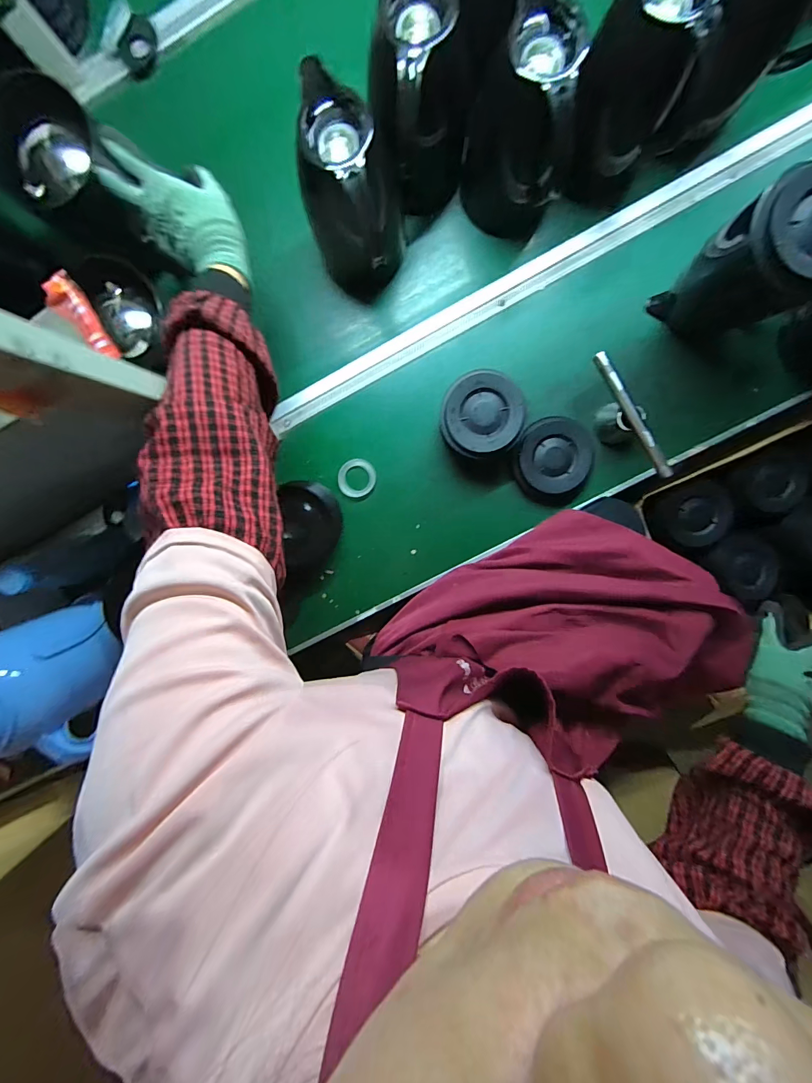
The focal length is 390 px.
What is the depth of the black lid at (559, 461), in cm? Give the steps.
Edges: (554, 416), (554, 506)
Actual size ≈ 14.0 cm
Size in pixels = 506 - 416 = 90 px
Depth = focal length × actual size / size in pixels = 390 × 14.0 / 90 = 60.7 cm
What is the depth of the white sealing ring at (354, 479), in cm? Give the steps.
Edges: (356, 458), (356, 501)
Actual size ≈ 7.0 cm
Size in pixels = 501 - 458 = 43 px
Depth = focal length × actual size / size in pixels = 390 × 7.0 / 43 = 63.5 cm
